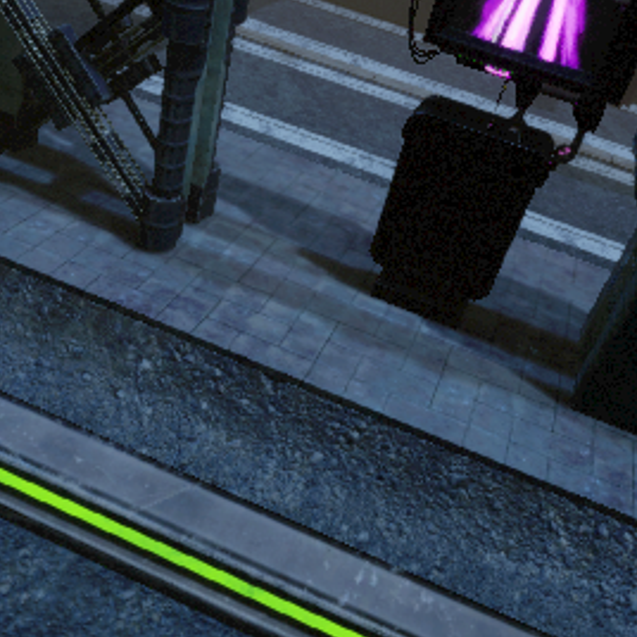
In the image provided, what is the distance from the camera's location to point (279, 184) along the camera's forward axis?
10941 millimetres

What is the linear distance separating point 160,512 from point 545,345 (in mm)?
5080

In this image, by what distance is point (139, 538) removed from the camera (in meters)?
6.58

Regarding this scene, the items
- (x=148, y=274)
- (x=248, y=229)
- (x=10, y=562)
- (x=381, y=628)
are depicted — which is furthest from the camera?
(x=248, y=229)

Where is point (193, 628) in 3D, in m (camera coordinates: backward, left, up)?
(-6.27, 1.06, -2.63)

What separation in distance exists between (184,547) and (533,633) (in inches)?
116

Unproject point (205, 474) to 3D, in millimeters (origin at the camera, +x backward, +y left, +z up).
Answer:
(-7412, 1121, -1554)

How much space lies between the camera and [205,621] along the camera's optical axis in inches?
250

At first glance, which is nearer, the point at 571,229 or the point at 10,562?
the point at 10,562

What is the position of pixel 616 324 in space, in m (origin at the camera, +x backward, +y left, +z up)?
(-7.75, -3.00, -0.08)

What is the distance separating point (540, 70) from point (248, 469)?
4755mm

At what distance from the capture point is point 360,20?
63.9 ft

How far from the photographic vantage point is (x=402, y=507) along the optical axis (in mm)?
7333

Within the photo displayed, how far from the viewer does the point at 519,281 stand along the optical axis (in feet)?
33.6

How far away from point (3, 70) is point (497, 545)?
778 centimetres

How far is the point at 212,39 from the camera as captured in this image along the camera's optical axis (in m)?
8.17

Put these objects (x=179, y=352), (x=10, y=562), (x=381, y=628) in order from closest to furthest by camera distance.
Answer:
(x=381, y=628)
(x=10, y=562)
(x=179, y=352)

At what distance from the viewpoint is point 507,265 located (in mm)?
10560

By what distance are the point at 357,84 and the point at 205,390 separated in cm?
954

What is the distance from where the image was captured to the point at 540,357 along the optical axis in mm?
8861

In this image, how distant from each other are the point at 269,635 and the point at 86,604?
1553 mm

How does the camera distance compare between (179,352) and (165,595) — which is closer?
(165,595)
